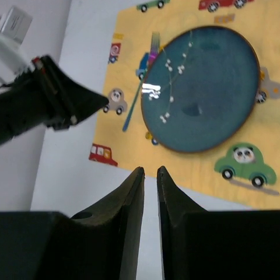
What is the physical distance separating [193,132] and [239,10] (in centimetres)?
21.1

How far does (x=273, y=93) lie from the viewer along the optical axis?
311 millimetres

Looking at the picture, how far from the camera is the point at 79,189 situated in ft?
1.89

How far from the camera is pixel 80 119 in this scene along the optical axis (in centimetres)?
34.0

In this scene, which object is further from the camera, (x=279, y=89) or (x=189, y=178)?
(x=189, y=178)

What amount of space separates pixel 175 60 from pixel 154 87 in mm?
62

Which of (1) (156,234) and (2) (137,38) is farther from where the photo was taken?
(2) (137,38)

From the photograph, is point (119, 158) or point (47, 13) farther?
point (47, 13)

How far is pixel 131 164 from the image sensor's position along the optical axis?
18.64 inches

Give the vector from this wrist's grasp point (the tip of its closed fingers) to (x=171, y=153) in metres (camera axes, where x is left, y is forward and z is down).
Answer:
(-0.051, 0.265, 0.004)

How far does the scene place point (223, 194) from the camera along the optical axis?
343mm

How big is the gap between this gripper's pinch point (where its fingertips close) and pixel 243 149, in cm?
23.4

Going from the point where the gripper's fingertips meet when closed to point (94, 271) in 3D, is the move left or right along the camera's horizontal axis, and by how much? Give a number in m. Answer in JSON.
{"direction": "left", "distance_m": 0.018}

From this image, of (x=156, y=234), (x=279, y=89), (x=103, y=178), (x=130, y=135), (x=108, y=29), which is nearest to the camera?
(x=279, y=89)

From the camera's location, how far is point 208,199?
358mm

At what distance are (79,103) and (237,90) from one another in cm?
23.5

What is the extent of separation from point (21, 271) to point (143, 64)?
1.598 ft

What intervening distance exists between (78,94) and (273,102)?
280 mm

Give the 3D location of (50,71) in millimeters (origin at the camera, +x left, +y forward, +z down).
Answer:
(113, 302, -87)

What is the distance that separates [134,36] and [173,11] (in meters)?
0.10

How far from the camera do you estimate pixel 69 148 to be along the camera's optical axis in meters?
0.62

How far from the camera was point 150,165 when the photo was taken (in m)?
0.44

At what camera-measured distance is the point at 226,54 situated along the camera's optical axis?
1.160 feet

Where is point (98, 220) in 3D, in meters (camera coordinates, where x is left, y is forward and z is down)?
(0.012, 0.067, 0.023)

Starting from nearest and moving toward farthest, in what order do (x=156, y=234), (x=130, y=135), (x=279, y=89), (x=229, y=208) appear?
(x=279, y=89) → (x=229, y=208) → (x=156, y=234) → (x=130, y=135)

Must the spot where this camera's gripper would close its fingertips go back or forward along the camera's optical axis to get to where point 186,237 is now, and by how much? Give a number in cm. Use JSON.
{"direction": "back", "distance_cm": 11.6}

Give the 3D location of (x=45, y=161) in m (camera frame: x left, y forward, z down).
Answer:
(0.273, 0.691, 0.064)
